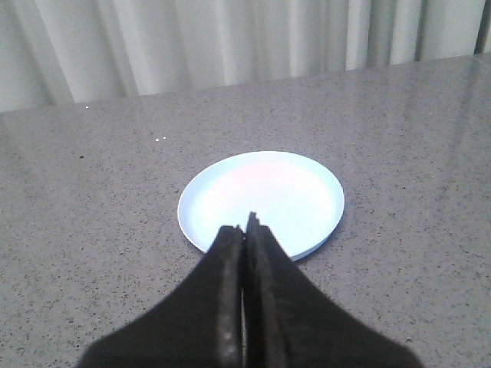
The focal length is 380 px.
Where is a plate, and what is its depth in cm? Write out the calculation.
Position in the image: (295, 195)
Edges: (181, 196), (343, 210)
Size in pixels = √((343 − 181)² + (210 − 196)²) = 163 px
Physical size ≈ 18.3 cm
Distance = focal length × physical size ÷ size in pixels = 380 × 18.3 ÷ 163 = 42.7 cm
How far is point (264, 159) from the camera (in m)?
0.493
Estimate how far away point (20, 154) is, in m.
0.610
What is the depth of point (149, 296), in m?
0.354
